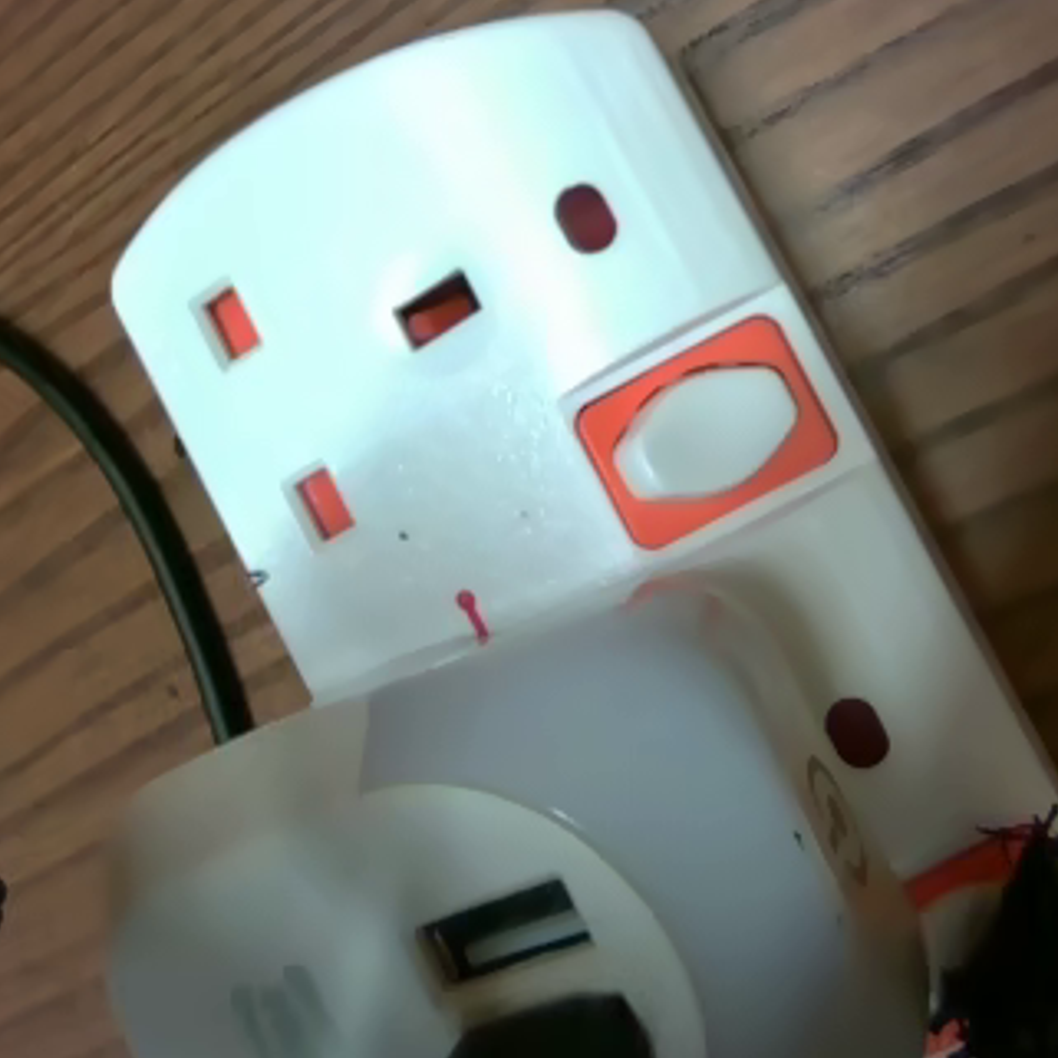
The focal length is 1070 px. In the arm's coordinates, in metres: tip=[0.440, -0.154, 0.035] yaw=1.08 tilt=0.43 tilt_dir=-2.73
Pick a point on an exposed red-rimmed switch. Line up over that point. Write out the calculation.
Exposed red-rimmed switch: at (703, 436)
Going straight down, the gripper lands at: (482, 892)
Gap right in the picture ≈ 0.015 m
Gap up in the picture ≈ 0.040 m
Picture right, in the arm's axes = (cos(yaw), sin(yaw)) = (cos(1.08), sin(1.08)) = (0.471, 0.882)
Picture up, in the arm's axes = (-sin(yaw), cos(yaw)) = (-0.882, 0.471)
Move = gap right * picture right + gap up * picture up = 0.015 * (0.471, 0.882) + 0.040 * (-0.882, 0.471) = (-0.028, 0.032) m
New position = tip + move = (0.440, -0.154) + (-0.028, 0.032) = (0.412, -0.122) m
Distance to move = sqrt((-0.028)^2 + 0.032^2) = 0.043 m
Lined up before moving (within 0.02 m)? 0.043 >= 0.02, so no
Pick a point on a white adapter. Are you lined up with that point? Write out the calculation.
White adapter: at (426, 835)
Going straight down, the gripper lands at: (482, 892)
Gap right in the picture ≈ 0.001 m
Gap up in the picture ≈ 0.013 m
Picture right, in the arm's axes = (cos(yaw), sin(yaw)) = (cos(1.08), sin(1.08)) = (0.471, 0.882)
Picture up, in the arm's axes = (-sin(yaw), cos(yaw)) = (-0.882, 0.471)
Move = gap right * picture right + gap up * picture up = 0.001 * (0.471, 0.882) + 0.013 * (-0.882, 0.471) = (-0.011, 0.007) m
New position = tip + move = (0.440, -0.154) + (-0.011, 0.007) = (0.429, -0.147) m
Distance to move = sqrt((-0.011)^2 + 0.007^2) = 0.013 m
Lined up (within 0.02 m)? 0.013 < 0.02, so yes
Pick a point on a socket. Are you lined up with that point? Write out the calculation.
Socket: at (529, 341)
Going straight down, the gripper lands at: (482, 892)
Gap right in the picture ≈ -0.002 m
Gap up in the picture ≈ 0.048 m
Picture right, in the arm's axes = (cos(yaw), sin(yaw)) = (cos(1.08), sin(1.08)) = (0.471, 0.882)
Picture up, in the arm's axes = (-sin(yaw), cos(yaw)) = (-0.882, 0.471)
Move = gap right * picture right + gap up * picture up = -0.002 * (0.471, 0.882) + 0.048 * (-0.882, 0.471) = (-0.043, 0.021) m
New position = tip + move = (0.440, -0.154) + (-0.043, 0.021) = (0.397, -0.133) m
Distance to move = sqrt((-0.043)^2 + 0.021^2) = 0.048 m
Lined up (within 0.02 m)? 0.048 >= 0.02, so no
